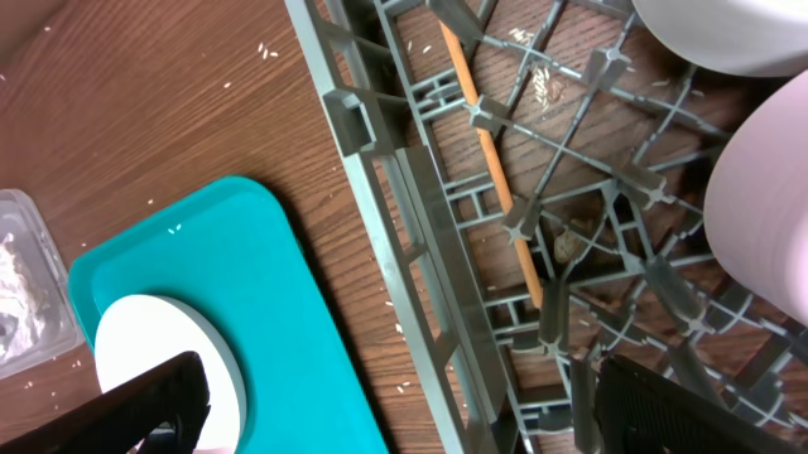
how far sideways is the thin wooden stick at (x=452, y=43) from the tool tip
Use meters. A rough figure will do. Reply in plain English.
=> I need to move sideways to line up with the thin wooden stick at (x=452, y=43), and the move is 0.03 m right.
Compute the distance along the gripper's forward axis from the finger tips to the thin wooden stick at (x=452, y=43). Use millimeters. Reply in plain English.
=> The fingertips would draw even with the thin wooden stick at (x=452, y=43) after a forward move of 180 mm.
